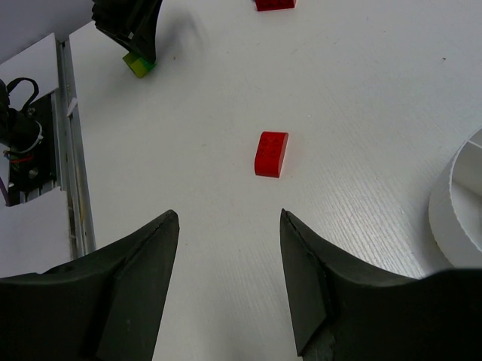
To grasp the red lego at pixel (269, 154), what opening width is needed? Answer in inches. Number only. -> 1.3
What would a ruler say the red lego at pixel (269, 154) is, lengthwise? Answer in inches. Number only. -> 2.3
